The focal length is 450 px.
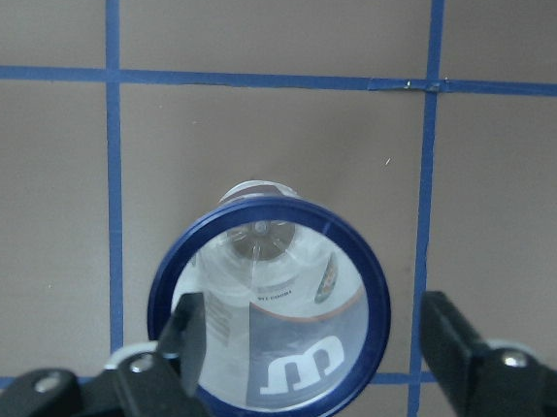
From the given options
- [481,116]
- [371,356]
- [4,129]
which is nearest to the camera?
[371,356]

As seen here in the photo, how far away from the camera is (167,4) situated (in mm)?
334

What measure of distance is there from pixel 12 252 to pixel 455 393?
33.5cm

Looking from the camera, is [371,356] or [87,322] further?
[87,322]

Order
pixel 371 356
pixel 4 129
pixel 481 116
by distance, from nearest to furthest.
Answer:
pixel 371 356 < pixel 4 129 < pixel 481 116

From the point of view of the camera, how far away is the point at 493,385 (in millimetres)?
102

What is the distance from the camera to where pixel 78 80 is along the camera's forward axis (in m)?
0.34

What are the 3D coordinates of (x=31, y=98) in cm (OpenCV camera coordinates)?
(-18.3, -8.2, 33.4)

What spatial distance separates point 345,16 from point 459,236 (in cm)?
19.5

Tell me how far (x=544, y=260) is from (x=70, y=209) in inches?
15.00

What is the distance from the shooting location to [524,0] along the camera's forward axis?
1.151 ft

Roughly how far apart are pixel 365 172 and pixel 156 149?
0.531 feet

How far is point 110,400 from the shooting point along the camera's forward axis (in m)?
0.10

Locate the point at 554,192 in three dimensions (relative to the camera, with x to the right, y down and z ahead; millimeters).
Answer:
(225, -13, 368)

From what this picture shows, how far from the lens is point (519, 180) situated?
0.36 metres

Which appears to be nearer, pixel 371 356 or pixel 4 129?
pixel 371 356

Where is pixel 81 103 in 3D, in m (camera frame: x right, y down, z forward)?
(-0.147, -0.079, 0.337)

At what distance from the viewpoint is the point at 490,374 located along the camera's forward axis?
108 mm

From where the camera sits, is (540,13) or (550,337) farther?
(550,337)

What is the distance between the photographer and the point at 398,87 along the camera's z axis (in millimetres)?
351

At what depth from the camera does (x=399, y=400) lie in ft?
1.23

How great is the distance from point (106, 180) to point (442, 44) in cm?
27.9

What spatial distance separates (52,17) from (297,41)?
0.18m
